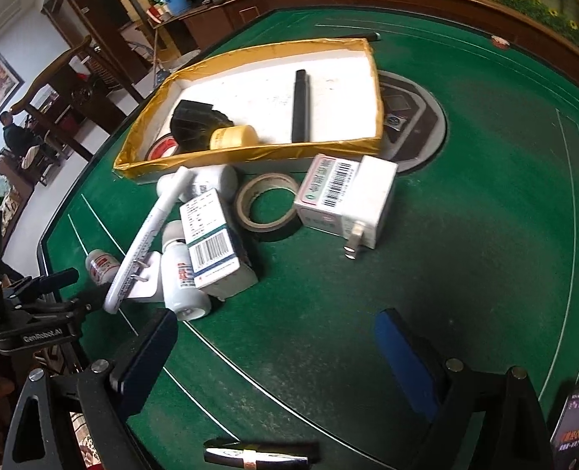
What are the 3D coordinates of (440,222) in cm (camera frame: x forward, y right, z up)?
(17.1, 11.4, 0.9)

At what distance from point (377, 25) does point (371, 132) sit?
0.338 meters

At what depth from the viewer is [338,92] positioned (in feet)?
0.806

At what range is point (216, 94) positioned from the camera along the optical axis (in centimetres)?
30.5

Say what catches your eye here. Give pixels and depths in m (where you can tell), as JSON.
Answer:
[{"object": "tape roll", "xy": [268, 203], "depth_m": 0.215}, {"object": "white plug adapter", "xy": [370, 206], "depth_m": 0.145}, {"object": "green-and-white box", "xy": [329, 194], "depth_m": 0.164}, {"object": "black tube", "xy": [261, 456], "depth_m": 0.116}, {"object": "barcoded box", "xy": [213, 244], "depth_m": 0.171}, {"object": "phone", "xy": [576, 429]}]

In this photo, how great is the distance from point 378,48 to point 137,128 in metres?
0.365

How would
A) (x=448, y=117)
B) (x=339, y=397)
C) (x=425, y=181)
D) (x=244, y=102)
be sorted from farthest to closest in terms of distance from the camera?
(x=244, y=102) > (x=448, y=117) > (x=425, y=181) > (x=339, y=397)

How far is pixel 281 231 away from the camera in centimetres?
18.8

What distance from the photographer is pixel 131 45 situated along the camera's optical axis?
8.093 ft

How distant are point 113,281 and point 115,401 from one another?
15.8cm

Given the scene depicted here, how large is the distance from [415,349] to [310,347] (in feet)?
0.311

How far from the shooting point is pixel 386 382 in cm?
13.6

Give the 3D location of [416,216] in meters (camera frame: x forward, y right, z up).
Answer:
(0.178, 0.096, 0.014)

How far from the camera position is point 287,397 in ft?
0.479

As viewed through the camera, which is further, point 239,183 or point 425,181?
point 239,183

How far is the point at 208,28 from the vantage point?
117.1 cm

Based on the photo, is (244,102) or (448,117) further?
(244,102)

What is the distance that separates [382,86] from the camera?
25.1 centimetres
